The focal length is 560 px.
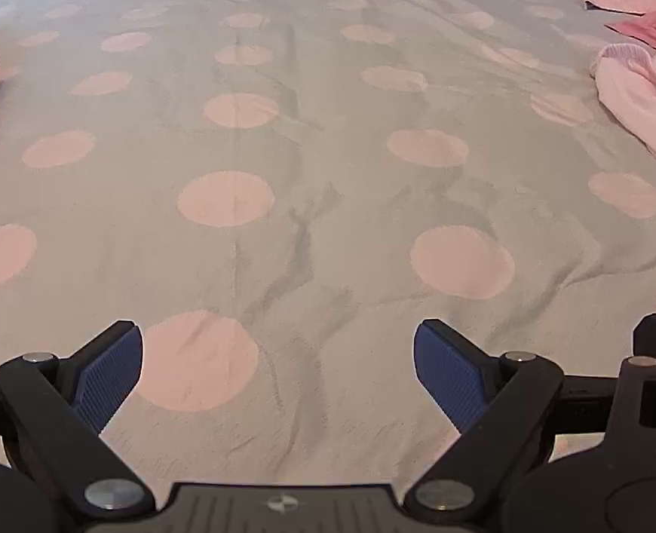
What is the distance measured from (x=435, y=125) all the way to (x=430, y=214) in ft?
0.453

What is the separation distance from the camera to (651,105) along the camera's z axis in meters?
0.512

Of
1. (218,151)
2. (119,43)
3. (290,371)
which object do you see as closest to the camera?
(290,371)

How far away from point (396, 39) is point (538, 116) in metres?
0.245

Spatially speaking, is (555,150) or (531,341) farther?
(555,150)

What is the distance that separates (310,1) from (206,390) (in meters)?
0.716

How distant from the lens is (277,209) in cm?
40.4

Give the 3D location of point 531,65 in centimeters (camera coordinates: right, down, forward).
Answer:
(25.2, -23.6, 62.0)

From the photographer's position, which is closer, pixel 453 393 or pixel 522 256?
pixel 453 393

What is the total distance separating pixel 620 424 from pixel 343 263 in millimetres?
293

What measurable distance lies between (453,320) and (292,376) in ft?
0.330

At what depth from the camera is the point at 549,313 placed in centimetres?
32.8

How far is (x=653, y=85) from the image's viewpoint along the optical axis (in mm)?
543

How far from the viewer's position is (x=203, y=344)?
309mm

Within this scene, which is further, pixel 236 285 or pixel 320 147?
pixel 320 147

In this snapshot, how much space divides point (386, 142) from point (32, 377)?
42.8cm

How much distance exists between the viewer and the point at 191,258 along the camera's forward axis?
363 mm

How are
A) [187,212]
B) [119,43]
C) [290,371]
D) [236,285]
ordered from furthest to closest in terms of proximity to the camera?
1. [119,43]
2. [187,212]
3. [236,285]
4. [290,371]

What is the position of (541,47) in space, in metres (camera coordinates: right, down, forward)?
(0.291, -0.283, 0.672)

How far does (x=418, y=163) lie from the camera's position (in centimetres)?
45.5

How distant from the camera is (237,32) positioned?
2.313 feet

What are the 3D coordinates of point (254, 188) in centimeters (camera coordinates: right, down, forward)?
(-5.6, -5.9, 42.4)

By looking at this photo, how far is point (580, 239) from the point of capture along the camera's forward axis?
37.9 centimetres
